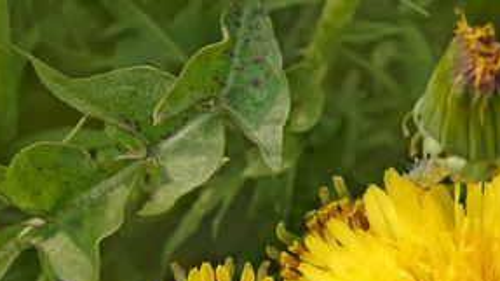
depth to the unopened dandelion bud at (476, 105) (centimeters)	22.3
